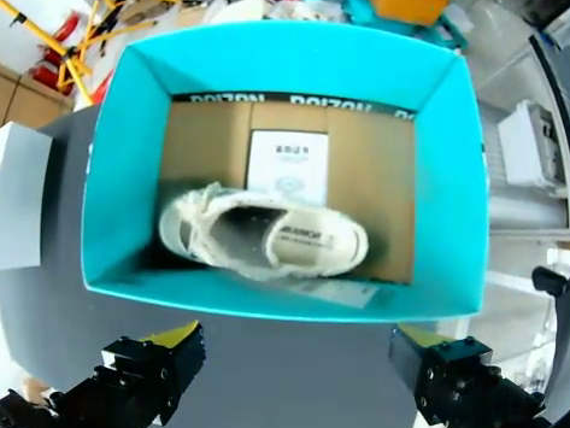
Question: Tell me the distance between the camera and the surface at (322, 66). Answer in a sentence.
Answer: Its depth is about 10.8 inches.

Question: distance camera the surface at (106, 148)
Tell me briefly.
Answer: Close to 9.0 inches.

Question: Estimate how far from the lens the surface at (256, 269) is. Tell me briefly.
Answer: Close to 9.8 inches.

Question: Between the surface at (442, 285) and the surface at (293, 103), which is at greater depth? Answer in a sentence.
Answer: I think the surface at (293, 103).

Question: Work out how far the surface at (452, 353) is from the camera's viewpoint. Tell me briefly.
Answer: Looks like 2.6 inches.

Question: how far is it the surface at (293, 103) to the surface at (452, 353)
Tell me briefly.
Answer: Best guess: 14.1 inches.

